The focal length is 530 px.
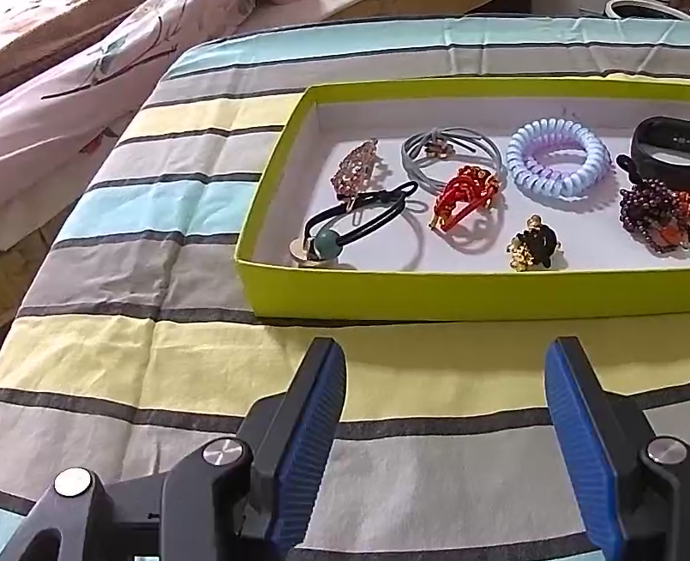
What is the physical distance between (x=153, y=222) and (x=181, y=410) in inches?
4.74

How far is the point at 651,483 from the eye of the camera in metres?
0.069

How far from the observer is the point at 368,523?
0.168 metres

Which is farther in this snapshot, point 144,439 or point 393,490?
point 144,439

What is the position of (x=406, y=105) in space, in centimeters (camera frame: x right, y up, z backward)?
(3.6, 10.5, -30.4)

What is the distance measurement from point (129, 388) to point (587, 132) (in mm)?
273

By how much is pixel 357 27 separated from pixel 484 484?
380 millimetres

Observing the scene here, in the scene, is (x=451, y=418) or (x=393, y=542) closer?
(x=393, y=542)

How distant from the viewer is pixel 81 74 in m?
0.570

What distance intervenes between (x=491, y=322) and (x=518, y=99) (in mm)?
152

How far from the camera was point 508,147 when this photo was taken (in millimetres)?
273

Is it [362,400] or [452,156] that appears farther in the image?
[452,156]

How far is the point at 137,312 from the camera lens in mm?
240

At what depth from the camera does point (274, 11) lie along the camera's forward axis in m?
0.798

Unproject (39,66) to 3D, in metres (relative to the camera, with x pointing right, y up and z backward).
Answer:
(-0.483, 0.295, -0.656)

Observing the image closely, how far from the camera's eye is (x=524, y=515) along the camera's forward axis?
16.0 centimetres

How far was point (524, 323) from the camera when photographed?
8.24 inches
